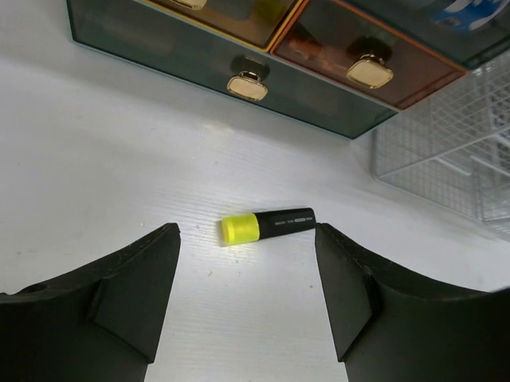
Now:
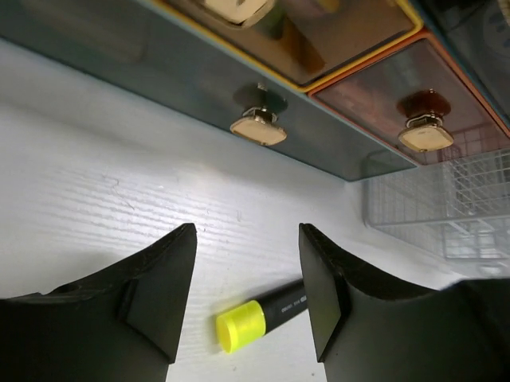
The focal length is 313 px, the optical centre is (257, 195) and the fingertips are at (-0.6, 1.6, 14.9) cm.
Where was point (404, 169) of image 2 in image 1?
[391, 117]
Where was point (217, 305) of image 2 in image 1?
[223, 215]
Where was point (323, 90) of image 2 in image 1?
[278, 47]
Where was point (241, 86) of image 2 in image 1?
[233, 58]
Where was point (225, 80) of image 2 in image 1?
[224, 57]
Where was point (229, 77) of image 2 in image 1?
[225, 54]
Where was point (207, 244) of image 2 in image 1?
[218, 175]
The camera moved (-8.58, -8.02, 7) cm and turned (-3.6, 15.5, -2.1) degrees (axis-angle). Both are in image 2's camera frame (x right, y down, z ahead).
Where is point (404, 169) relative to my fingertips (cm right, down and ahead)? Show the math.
In image 1: (391, 117)
Lens distortion: small
Corrected for the turn = (391, 117) rotated by (3.6, -15.5, 2.1) degrees = (303, 106)
Parallax in x = 303 - 404 = -101 px
Pixels from centre = 303 - 257 = 46 px
Depth = (focal length * move right - pixels from centre * move ahead) / parallax = (313 * (-8.58) - 46 * 7) / (-101) = (-2685.54 - 322) / (-101) = -3007.54 / (-101) = 29.8 cm
Right of the camera = (x - centre x) * depth / focal length = (404 - 257) * 29.8 / 313 = 14.0 cm
Down from the camera = (y - centre y) * depth / focal length = (169 - 195) * 29.8 / 313 = -2.5 cm
Offset = (right, down, depth) - fingertips = (14.0, -2.5, 29.8) - (-0.6, 1.6, 14.9) = (14.6, -4.1, 14.9) cm
Is that point where the fingertips would close? no
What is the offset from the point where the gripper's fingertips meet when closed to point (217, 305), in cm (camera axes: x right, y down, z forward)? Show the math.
In image 1: (223, 215)
Lens distortion: small
Corrected for the turn = (223, 215) rotated by (3.6, -15.5, 2.1) degrees = (132, 193)
Parallax in y = 193 - 305 = -112 px
Pixels from centre = 193 - 195 = -2 px
Depth = (focal length * move down - pixels from centre * move ahead) / parallax = (313 * (-8.02) - (-2) * 7) / (-112) = (-2510.26 - (-14)) / (-112) = -2496.26 / (-112) = 22.3 cm
Right of the camera = (x - centre x) * depth / focal length = (217 - 257) * 22.3 / 313 = -2.8 cm
Down from the camera = (y - centre y) * depth / focal length = (305 - 195) * 22.3 / 313 = 7.8 cm
Offset = (right, down, depth) - fingertips = (-2.8, 7.8, 22.3) - (-0.6, 1.6, 14.9) = (-2.2, 6.2, 7.4) cm
Is that point where the fingertips would close? no
